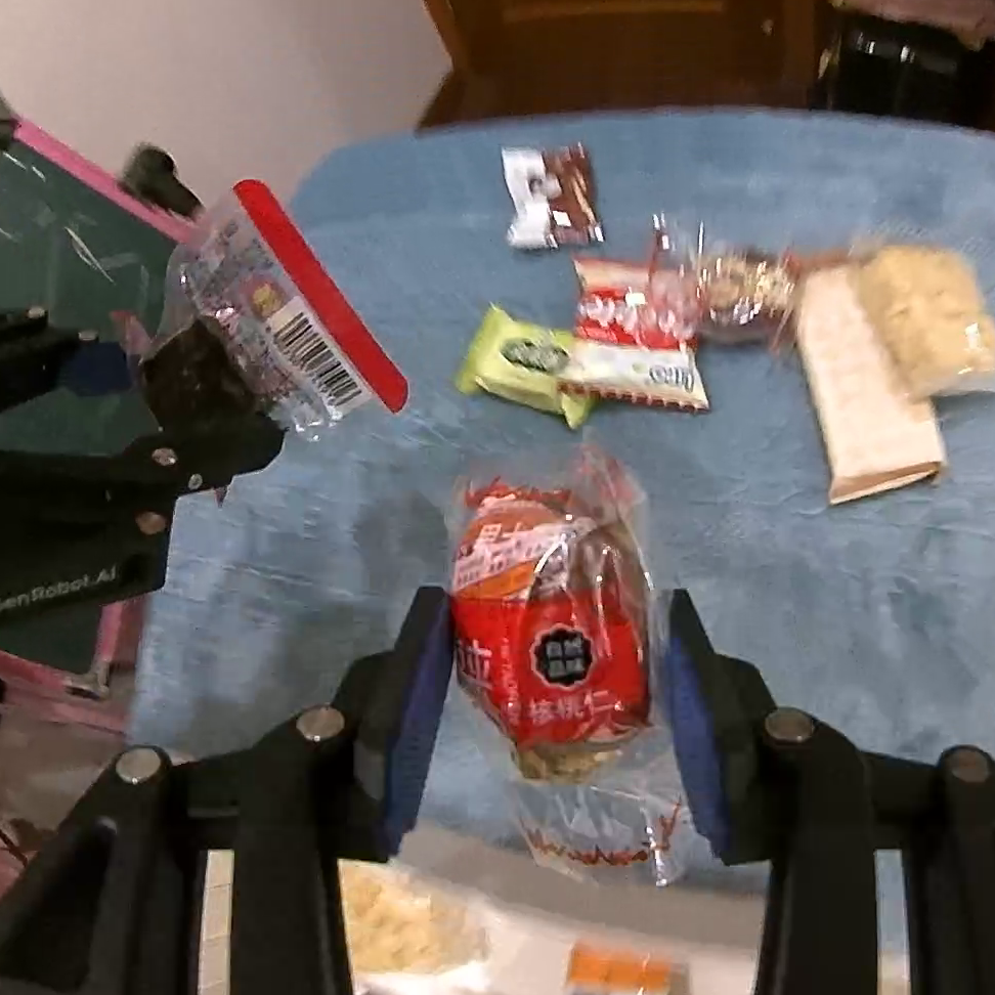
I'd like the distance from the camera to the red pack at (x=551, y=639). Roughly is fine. The distance from the camera to the red pack at (x=551, y=639) is 10 cm.
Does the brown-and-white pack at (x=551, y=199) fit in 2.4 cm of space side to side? No.
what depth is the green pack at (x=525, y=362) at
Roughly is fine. The estimated depth of the green pack at (x=525, y=362) from the camera is 32 cm.
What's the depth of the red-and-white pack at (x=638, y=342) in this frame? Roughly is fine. The red-and-white pack at (x=638, y=342) lies at roughly 30 cm from the camera.
